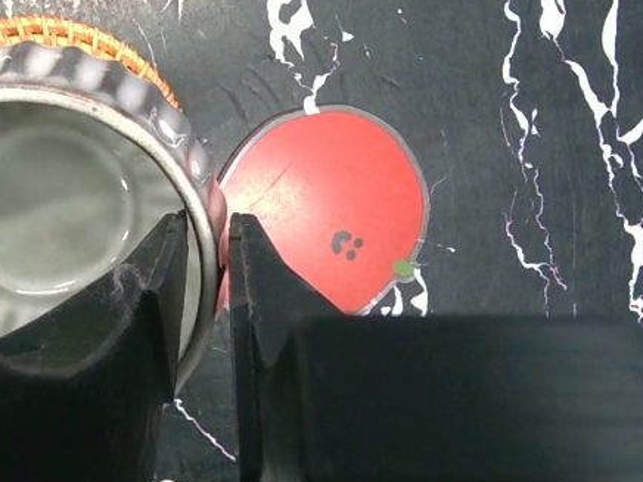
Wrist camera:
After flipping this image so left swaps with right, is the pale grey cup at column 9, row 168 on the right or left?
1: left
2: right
2
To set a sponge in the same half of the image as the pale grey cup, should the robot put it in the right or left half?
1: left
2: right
1
